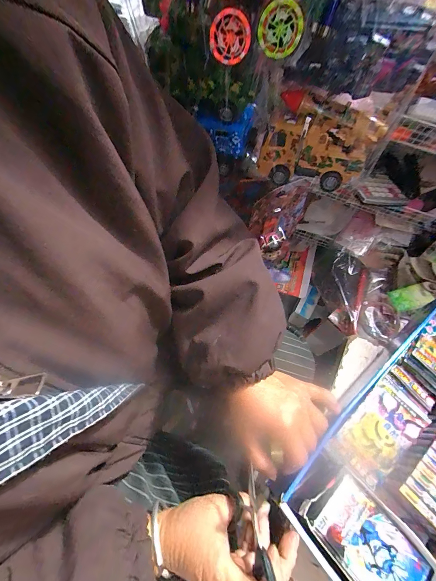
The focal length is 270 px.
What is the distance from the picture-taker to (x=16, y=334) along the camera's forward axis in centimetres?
13.7

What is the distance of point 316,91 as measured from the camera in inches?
13.52

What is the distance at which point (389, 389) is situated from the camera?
351 millimetres

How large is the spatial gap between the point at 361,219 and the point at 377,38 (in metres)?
0.455

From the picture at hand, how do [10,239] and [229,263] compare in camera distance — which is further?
[229,263]

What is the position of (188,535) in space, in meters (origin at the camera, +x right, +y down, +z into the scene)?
(-0.028, 0.231, 0.256)

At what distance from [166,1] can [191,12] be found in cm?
3.8

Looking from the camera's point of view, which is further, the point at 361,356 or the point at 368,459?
the point at 361,356

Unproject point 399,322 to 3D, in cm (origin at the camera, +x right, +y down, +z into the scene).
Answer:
(39.8, 7.0, 59.5)

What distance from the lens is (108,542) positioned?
0.241 m

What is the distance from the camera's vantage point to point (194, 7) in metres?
0.287

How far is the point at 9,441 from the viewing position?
0.130m

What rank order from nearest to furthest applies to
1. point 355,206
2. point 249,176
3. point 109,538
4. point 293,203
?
1. point 109,538
2. point 249,176
3. point 293,203
4. point 355,206

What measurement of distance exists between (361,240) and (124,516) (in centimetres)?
68.3

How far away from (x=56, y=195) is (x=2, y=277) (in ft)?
0.164

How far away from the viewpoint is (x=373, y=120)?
348mm

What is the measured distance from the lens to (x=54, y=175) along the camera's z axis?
144 millimetres

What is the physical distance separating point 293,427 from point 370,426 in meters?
0.133

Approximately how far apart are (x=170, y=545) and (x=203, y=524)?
0.035 m

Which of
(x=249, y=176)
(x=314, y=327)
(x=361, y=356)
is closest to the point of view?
(x=361, y=356)

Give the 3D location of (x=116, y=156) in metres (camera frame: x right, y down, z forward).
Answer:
(-0.057, -0.075, 0.153)

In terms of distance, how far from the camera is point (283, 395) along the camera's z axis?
285 millimetres

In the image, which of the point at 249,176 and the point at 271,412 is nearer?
the point at 271,412
